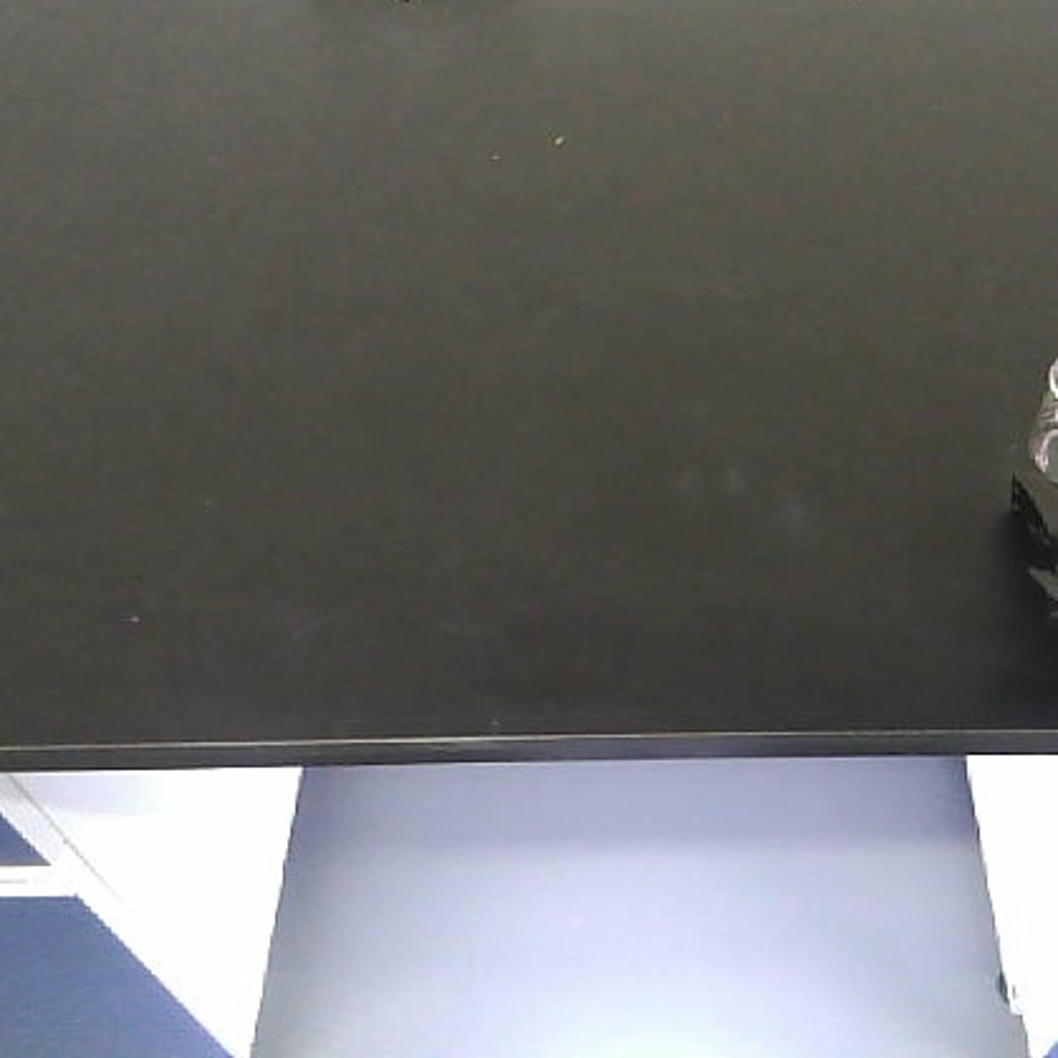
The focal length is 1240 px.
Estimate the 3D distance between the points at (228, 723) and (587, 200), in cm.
39.7
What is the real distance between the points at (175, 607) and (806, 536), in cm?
31.3
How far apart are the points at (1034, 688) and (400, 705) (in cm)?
29.4
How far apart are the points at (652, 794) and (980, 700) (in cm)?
82.8
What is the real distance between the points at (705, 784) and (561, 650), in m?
0.821
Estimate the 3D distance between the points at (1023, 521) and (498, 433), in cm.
27.9
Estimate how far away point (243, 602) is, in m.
0.607
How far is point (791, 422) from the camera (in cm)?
67.8
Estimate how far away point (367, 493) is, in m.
0.644
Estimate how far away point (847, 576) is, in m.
0.617
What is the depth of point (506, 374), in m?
0.702
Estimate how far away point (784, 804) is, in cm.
134.9
